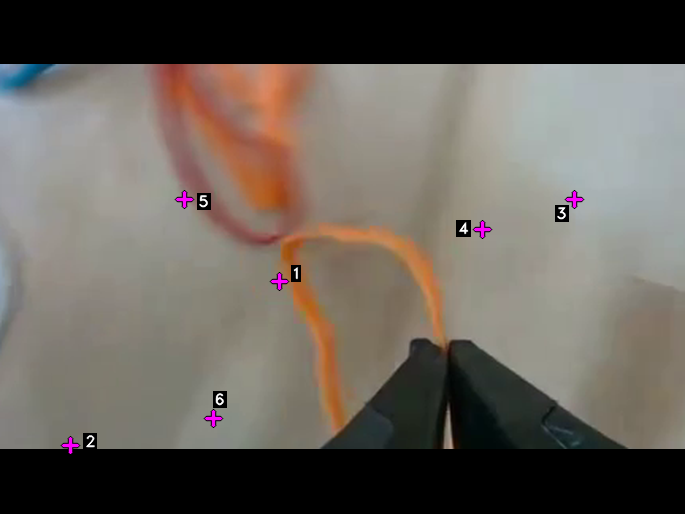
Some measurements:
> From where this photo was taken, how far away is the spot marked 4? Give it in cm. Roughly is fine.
around 14 cm
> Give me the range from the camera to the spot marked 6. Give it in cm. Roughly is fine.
around 16 cm
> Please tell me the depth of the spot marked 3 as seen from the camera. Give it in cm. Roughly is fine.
around 13 cm
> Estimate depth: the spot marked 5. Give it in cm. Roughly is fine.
around 15 cm
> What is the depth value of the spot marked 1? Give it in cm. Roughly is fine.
around 15 cm
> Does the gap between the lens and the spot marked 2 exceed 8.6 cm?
yes
